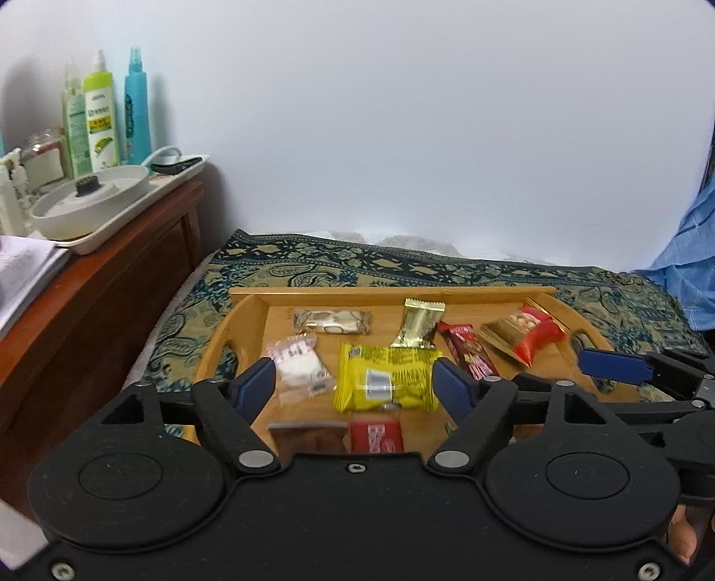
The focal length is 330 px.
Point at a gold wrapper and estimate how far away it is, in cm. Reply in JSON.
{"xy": [418, 324], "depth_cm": 29.9}
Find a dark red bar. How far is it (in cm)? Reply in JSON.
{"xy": [467, 355], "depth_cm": 26.8}
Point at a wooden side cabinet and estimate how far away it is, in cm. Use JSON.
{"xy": [89, 286], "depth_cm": 21.5}
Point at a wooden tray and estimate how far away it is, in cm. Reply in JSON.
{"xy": [250, 313], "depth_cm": 30.5}
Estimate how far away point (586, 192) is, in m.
0.476
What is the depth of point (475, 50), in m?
0.374
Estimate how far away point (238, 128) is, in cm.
45.2
